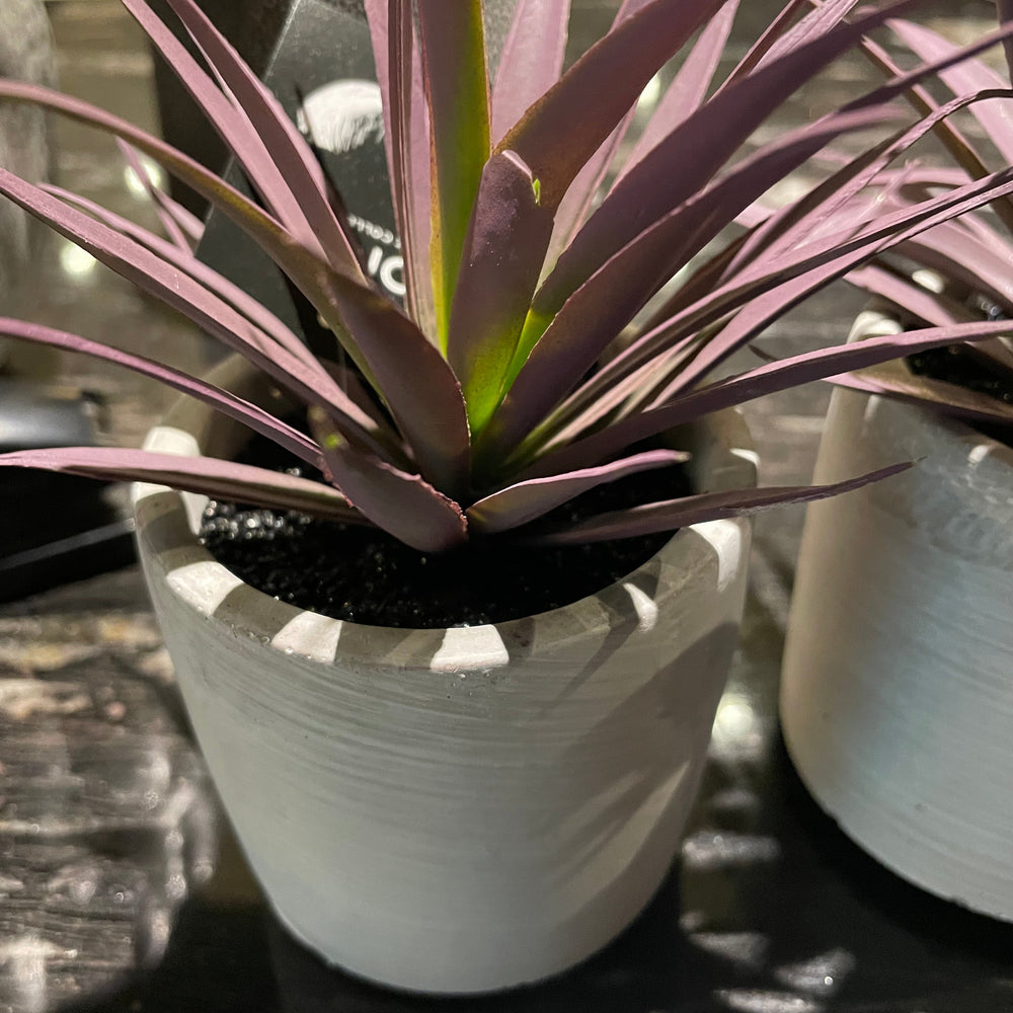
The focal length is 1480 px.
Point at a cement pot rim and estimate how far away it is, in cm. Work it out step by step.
Position in the image: (390, 645)
Opposite edges: (147, 549), (729, 554)
Apparent span = √((729 − 147)² + (554 − 549)²) = 582 px
Real span ≈ 11.6 cm
Distance from the camera = focal length × real span ÷ apparent span = 1480 × 11.6 ÷ 582 = 29.5 cm
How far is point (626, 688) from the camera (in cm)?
28.9
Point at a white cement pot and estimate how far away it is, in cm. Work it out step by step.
Position in the image: (455, 744)
Opposite edges: (197, 728), (703, 759)
Apparent span = √((703 − 197)² + (759 − 728)²) = 507 px
Real span ≈ 10.2 cm
Distance from the camera = focal length × real span ÷ apparent span = 1480 × 10.2 ÷ 507 = 29.8 cm
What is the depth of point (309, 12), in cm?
35.4
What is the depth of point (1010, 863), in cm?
34.6
